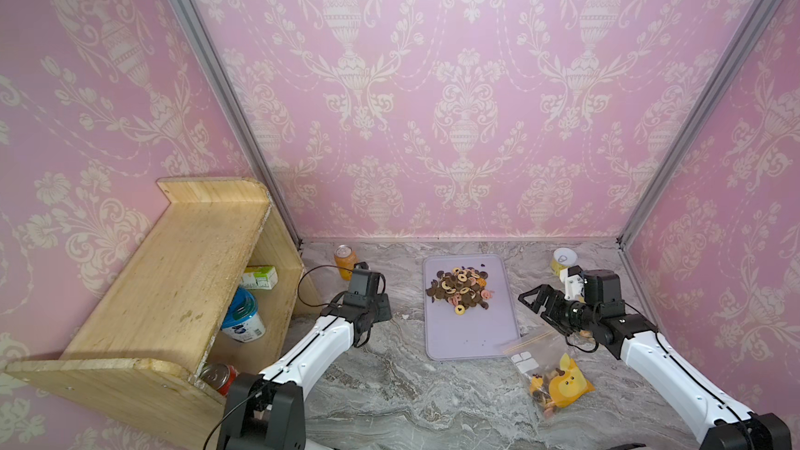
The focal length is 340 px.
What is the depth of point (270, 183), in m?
1.056
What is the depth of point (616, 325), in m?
0.601
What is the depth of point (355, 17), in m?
0.749
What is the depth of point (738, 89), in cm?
79.7
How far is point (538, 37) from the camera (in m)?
0.776
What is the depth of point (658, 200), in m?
1.087
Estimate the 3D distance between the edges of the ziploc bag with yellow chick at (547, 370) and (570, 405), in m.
0.097
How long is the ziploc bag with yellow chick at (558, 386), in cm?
14.7
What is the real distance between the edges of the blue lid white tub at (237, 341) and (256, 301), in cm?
10.2
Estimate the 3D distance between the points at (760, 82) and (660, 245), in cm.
46.7
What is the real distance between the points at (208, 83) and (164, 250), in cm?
45.4
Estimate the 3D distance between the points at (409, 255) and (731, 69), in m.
0.964
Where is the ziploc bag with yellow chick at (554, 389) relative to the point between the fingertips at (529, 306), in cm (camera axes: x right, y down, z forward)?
5.9, 20.3, -0.2
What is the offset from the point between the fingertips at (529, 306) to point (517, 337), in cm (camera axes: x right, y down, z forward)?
-0.1, 10.0, 13.1
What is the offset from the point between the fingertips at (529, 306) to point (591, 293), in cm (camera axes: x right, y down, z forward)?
7.5, -4.1, -17.4
